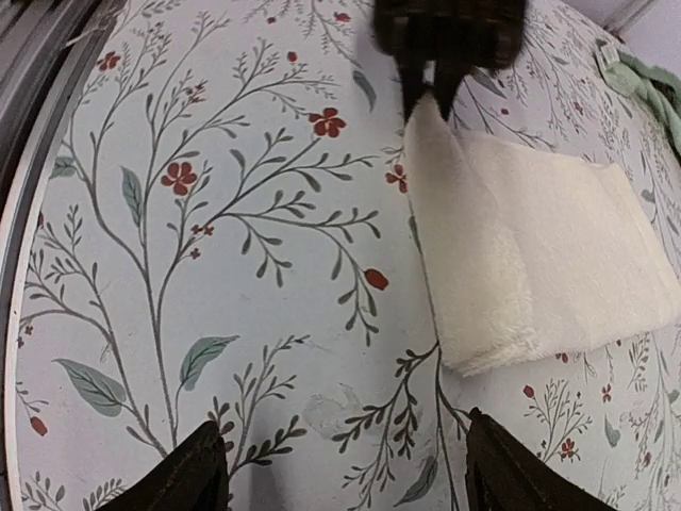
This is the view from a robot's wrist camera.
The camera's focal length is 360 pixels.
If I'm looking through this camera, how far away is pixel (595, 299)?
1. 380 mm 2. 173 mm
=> 2. 173 mm
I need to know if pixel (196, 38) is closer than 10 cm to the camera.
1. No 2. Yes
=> 1. No
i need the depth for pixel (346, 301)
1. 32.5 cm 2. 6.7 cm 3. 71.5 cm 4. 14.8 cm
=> 4. 14.8 cm
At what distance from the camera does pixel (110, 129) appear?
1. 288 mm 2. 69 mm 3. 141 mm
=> 3. 141 mm
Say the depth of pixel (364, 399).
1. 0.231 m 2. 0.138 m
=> 2. 0.138 m
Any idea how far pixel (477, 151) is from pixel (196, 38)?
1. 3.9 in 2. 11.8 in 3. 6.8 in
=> 3. 6.8 in
